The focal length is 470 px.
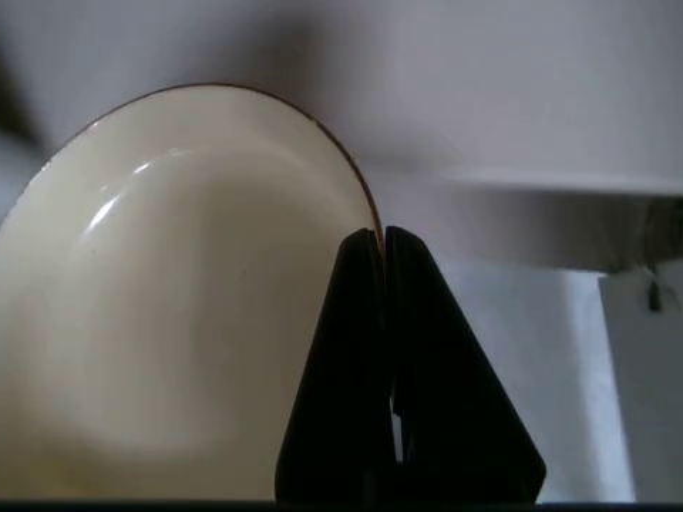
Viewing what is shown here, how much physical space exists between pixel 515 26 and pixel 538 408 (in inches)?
19.75

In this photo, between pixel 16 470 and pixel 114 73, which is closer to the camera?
pixel 16 470

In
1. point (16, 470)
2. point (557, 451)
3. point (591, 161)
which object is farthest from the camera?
point (557, 451)

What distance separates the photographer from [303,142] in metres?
0.154

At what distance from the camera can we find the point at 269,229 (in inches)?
6.34

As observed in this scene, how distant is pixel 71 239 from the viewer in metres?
0.172

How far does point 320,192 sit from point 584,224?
1.273 ft

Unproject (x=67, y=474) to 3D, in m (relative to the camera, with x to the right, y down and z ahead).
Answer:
(-0.088, 0.070, 0.150)

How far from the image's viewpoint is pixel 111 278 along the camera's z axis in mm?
170

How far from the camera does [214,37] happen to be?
0.248m

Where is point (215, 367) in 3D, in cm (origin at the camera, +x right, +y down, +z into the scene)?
(-4.3, 3.8, 16.1)

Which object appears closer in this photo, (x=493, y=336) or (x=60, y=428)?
(x=60, y=428)

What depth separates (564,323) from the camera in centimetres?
59.1

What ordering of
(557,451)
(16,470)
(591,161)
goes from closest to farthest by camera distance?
(16,470) → (591,161) → (557,451)

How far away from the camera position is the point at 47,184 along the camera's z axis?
16.7 cm

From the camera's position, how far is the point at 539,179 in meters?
0.211

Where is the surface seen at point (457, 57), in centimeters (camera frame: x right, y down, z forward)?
(5.6, -9.5, 22.3)

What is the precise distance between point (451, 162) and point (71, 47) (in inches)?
8.62

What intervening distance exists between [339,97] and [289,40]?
4.2 cm

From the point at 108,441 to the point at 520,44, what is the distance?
23.8 centimetres

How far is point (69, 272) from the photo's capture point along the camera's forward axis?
17.1 cm

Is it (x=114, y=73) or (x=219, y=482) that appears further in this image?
(x=114, y=73)

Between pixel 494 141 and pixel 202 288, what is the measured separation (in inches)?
5.69
